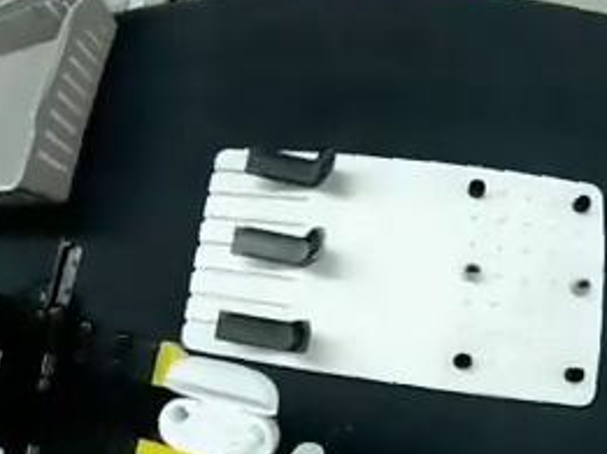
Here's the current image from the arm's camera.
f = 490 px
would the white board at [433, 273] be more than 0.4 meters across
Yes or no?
no
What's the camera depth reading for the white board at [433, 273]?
0.325 meters
